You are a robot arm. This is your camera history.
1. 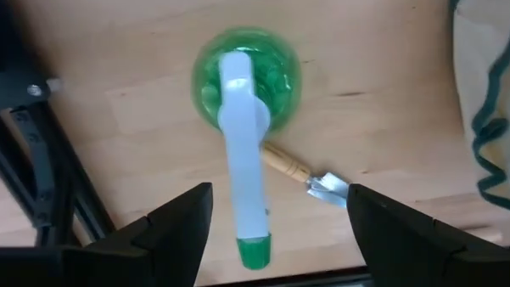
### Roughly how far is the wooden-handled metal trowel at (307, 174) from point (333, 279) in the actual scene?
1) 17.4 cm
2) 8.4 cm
1)

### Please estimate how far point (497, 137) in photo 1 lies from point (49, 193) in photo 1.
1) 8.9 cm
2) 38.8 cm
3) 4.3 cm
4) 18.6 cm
2)

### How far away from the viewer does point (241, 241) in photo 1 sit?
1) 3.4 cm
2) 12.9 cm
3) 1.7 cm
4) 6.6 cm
2)

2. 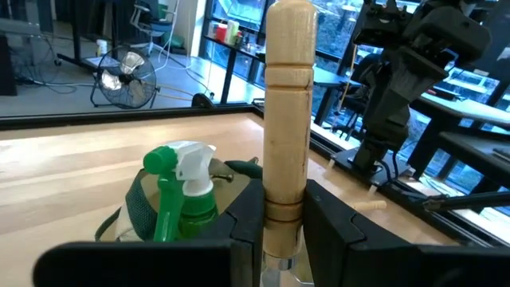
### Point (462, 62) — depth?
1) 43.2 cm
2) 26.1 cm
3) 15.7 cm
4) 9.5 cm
2)

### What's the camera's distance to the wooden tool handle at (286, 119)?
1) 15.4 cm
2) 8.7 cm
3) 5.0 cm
2)

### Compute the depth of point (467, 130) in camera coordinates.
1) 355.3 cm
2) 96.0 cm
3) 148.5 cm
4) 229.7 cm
2)

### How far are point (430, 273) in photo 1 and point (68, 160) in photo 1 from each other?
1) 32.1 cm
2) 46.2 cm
1)

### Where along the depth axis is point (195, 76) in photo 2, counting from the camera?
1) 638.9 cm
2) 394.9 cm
2)

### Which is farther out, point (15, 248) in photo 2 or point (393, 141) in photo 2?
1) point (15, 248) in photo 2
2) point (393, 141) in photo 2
2)

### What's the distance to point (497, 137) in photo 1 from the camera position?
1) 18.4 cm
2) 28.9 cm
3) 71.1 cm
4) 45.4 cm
1)

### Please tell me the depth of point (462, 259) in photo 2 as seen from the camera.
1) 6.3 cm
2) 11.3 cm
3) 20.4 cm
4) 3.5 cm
4)

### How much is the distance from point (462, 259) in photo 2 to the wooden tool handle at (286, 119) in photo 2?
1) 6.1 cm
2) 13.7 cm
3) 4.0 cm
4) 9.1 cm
1)

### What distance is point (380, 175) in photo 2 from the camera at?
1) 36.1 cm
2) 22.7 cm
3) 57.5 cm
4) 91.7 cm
3)

